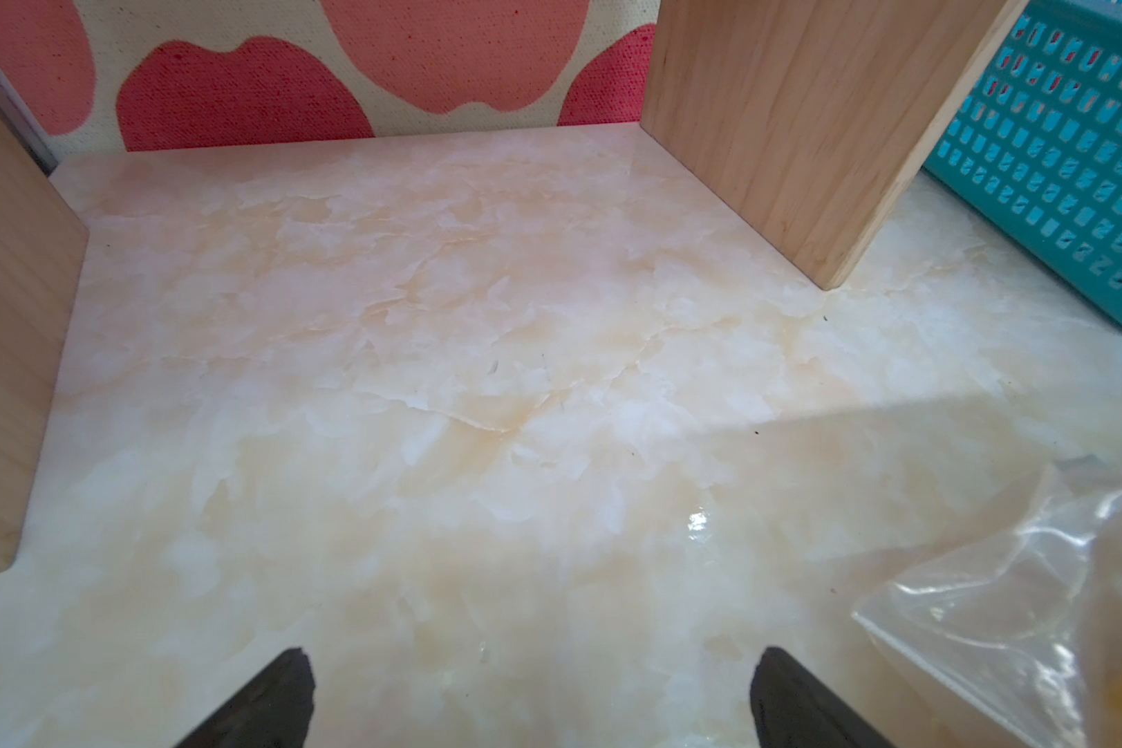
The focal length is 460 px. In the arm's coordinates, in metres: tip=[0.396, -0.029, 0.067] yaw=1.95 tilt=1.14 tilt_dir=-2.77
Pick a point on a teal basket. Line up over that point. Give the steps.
Teal basket: at (1072, 148)
Spot straight below the gripper: (534, 710)
Gap right in the picture ≈ 0.279 m
Gap up in the picture ≈ 0.226 m
Picture right, in the arm's axes = (cos(yaw), sin(yaw)) = (cos(1.95), sin(1.95)) = (-0.370, 0.929)
Picture up, in the arm's axes = (-sin(yaw), cos(yaw)) = (-0.929, -0.370)
Move = gap right · picture right + gap up · picture up = 0.279 · (-0.370, 0.929) + 0.226 · (-0.929, -0.370) = (-0.313, 0.176) m
Target = tip + move = (0.396, -0.029) + (-0.313, 0.176) = (0.083, 0.147) m
Length of the move = √((-0.313)² + 0.176²) = 0.359 m
Lined up to begin with (within 0.02 m)? 0.359 ≥ 0.02, so no
